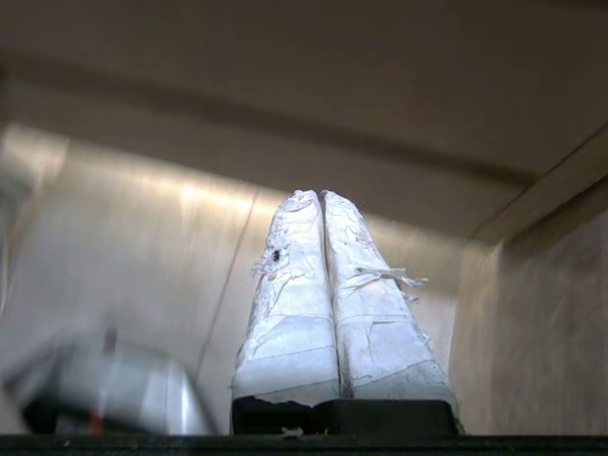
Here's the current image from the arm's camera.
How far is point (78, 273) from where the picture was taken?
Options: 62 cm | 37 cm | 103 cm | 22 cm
103 cm

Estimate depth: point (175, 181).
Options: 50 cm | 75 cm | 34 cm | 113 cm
113 cm

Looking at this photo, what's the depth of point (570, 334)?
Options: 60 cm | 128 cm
60 cm

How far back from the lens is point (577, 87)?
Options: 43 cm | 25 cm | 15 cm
43 cm

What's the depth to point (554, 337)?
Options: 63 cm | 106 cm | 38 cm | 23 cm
63 cm

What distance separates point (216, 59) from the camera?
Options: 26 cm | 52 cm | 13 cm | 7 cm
52 cm

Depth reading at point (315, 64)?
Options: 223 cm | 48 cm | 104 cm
48 cm

